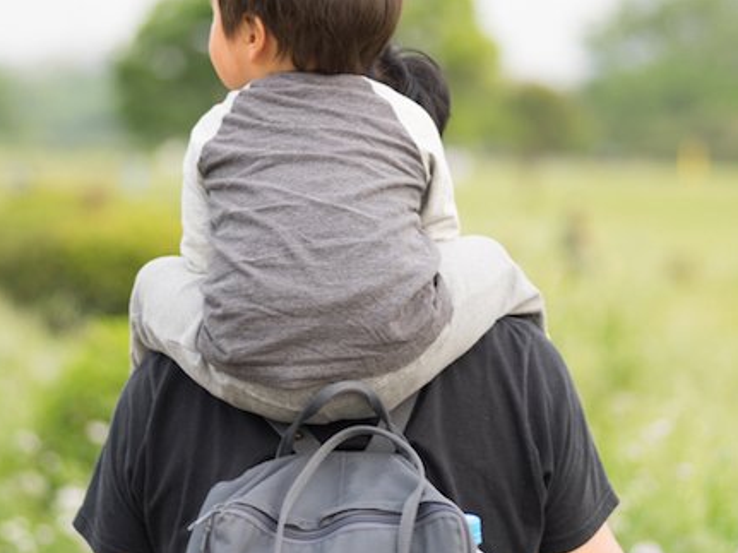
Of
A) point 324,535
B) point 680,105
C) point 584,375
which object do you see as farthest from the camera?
point 680,105

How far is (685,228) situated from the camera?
28.9 metres

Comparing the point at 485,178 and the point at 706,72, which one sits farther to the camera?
the point at 706,72

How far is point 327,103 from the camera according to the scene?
1456 mm

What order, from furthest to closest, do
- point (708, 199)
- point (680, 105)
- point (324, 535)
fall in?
point (680, 105) → point (708, 199) → point (324, 535)

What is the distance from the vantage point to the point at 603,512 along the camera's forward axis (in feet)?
5.29

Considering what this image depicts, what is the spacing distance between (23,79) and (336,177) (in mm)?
68931

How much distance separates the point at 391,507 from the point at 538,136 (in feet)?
152

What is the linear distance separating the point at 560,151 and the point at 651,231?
2297 centimetres

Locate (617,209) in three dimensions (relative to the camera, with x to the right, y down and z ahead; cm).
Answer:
(659, -177, 3484)

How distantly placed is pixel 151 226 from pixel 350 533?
355 inches

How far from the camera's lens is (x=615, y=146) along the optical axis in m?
60.5

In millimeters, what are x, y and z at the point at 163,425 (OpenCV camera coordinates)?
(-242, 175, 1569)

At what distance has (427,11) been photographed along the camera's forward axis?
2949 centimetres

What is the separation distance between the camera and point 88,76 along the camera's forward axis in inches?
2713

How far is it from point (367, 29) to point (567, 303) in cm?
586

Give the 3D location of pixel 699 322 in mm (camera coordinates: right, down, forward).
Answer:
(2385, 331, 9521)

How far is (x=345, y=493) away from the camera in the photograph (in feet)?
4.68

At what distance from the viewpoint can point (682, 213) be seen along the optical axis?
3265 centimetres

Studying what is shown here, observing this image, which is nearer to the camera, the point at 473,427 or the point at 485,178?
the point at 473,427

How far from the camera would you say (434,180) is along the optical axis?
1.52 metres

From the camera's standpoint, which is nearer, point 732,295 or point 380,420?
point 380,420

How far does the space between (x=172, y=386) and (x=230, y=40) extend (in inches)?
16.1
